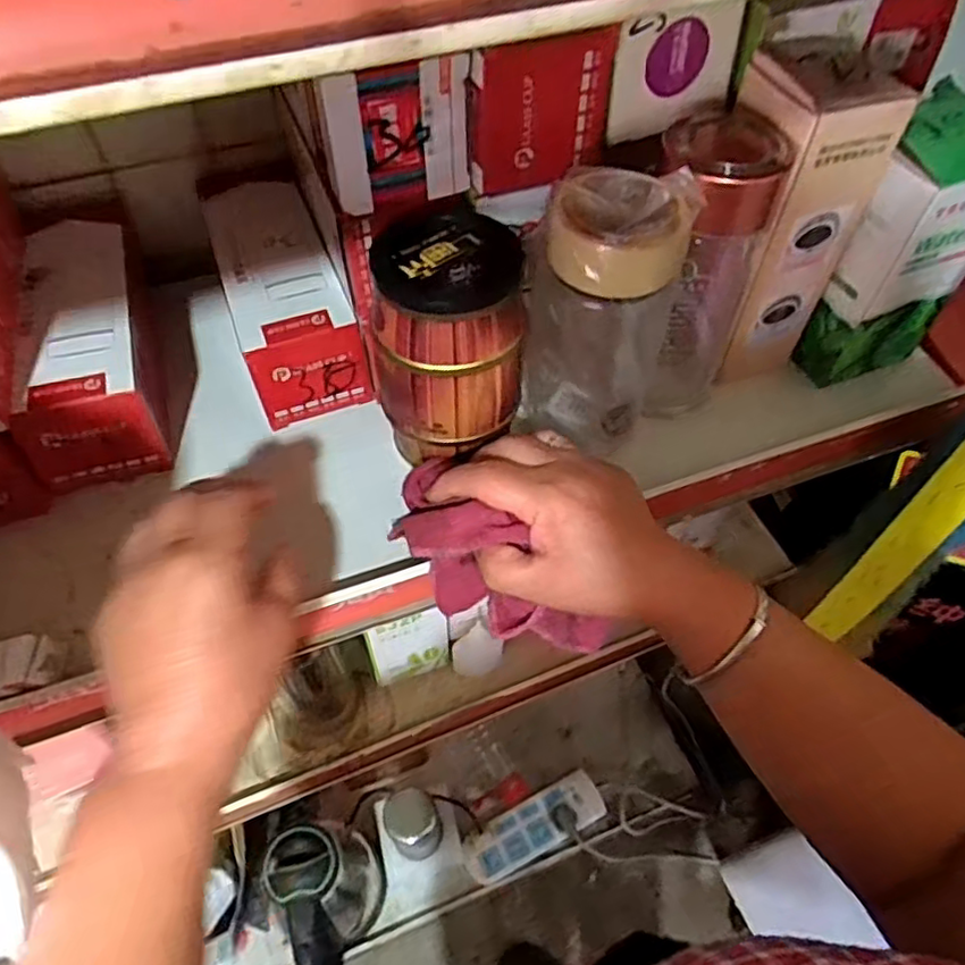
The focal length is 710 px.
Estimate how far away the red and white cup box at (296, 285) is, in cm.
47.5
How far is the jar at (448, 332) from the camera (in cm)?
39.1
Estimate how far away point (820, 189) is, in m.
0.388
